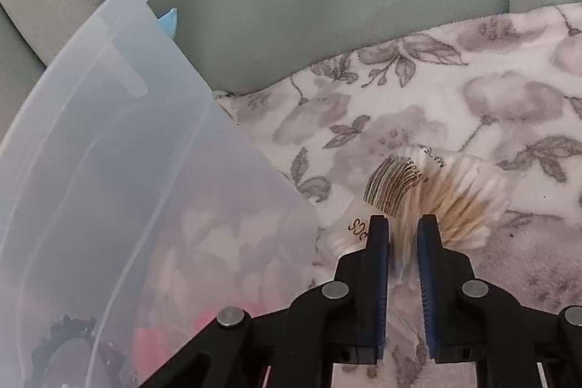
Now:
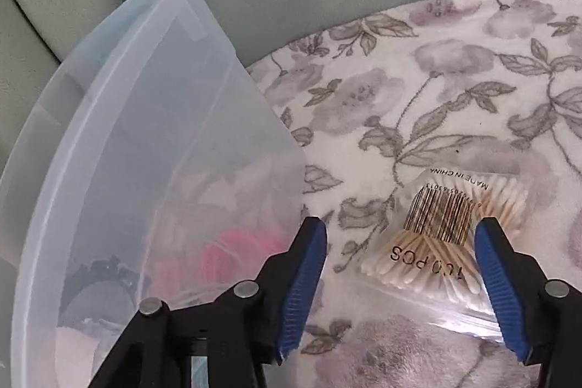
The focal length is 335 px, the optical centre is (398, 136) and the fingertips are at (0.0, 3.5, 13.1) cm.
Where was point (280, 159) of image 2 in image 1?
[288, 215]
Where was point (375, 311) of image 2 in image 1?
out of view
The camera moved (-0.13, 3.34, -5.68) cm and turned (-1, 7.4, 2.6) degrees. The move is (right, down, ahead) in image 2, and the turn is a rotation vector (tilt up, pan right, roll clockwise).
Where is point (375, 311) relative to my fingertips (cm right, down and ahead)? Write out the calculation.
Same point in image 1: out of view, so can't triangulate
Depth ≈ 16.9 cm
Right of the camera ≈ -1.3 cm
Down from the camera ≈ 9.8 cm
Offset = (right, down, depth) − fingertips = (-1.3, 9.8, 16.9) − (0.0, 3.5, 13.1) = (-1.3, 6.3, 3.8) cm
Between the fingers? no
